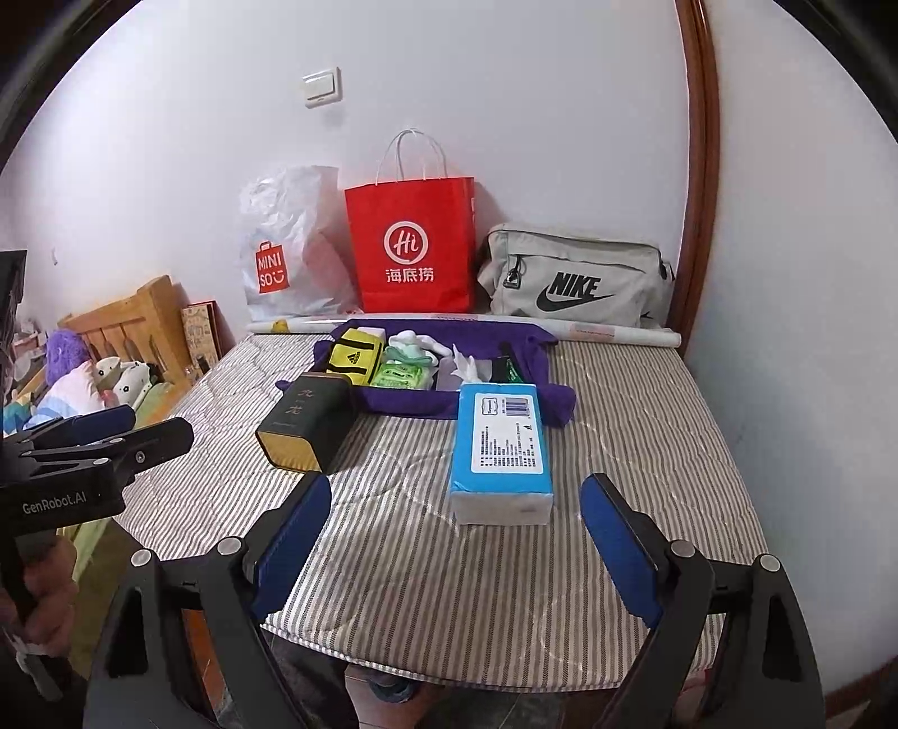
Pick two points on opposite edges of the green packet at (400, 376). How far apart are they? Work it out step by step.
Real size ≈ 7.0 cm
Edges: (374, 375), (424, 377)
Apparent size = √((424 − 374)² + (377 − 375)²) = 50 px
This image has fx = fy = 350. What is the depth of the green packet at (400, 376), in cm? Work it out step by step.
Distance from the camera = focal length × real size / apparent size = 350 × 7.0 / 50 = 49.0 cm
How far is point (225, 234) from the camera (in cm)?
72.2
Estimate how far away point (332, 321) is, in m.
0.63
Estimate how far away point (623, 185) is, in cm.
57.9
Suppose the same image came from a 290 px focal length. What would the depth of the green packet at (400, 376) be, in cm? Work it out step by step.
Distance from the camera = focal length × real size / apparent size = 290 × 7.0 / 50 = 40.6 cm
